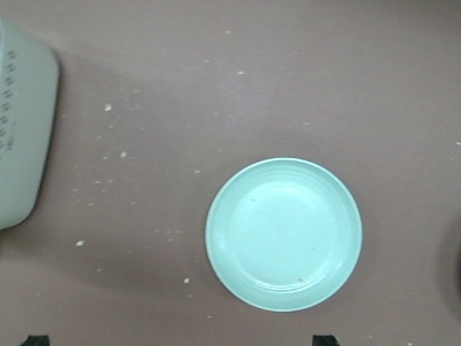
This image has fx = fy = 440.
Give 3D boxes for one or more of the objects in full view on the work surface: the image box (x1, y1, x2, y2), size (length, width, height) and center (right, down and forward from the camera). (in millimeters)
1. mint green plate: [206, 158, 361, 312]; [197, 193, 15]; [69, 81, 588] mm

